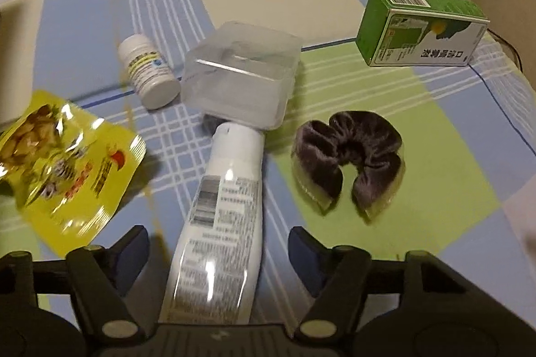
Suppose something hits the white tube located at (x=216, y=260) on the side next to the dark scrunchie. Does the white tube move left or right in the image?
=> Left.
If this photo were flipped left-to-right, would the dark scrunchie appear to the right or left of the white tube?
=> Left.
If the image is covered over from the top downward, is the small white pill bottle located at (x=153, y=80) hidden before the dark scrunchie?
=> Yes.
